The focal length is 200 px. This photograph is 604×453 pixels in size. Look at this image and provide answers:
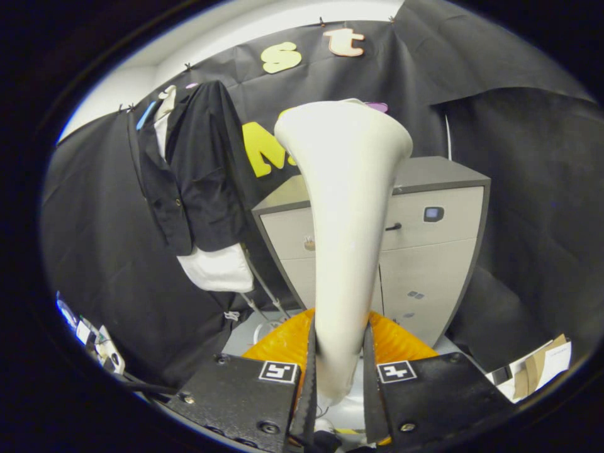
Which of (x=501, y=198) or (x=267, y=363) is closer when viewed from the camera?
(x=267, y=363)

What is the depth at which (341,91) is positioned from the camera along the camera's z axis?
1.923ft

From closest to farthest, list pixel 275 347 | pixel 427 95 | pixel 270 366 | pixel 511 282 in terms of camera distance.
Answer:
pixel 270 366
pixel 275 347
pixel 511 282
pixel 427 95

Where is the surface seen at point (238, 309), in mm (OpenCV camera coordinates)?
(-288, 395, 763)

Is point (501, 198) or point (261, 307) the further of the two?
point (261, 307)

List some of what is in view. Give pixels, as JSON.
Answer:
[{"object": "clothes", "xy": [193, 170]}, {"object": "grey cabinet", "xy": [438, 251]}, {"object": "garment steamer", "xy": [346, 214]}]

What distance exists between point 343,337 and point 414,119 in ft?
2.753

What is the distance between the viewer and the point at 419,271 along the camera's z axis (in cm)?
29.9

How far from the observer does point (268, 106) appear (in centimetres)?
59.8

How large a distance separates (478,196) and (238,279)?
56.3cm

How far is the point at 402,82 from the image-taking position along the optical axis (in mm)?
518

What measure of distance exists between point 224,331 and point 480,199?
0.927 meters

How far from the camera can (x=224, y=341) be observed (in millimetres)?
616

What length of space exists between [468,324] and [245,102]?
3.831 ft

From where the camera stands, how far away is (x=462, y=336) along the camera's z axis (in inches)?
15.58

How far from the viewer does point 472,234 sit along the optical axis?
0.248 m

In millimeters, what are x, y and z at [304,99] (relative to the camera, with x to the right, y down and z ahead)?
(-21, -519, 587)

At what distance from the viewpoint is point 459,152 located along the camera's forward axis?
0.558m
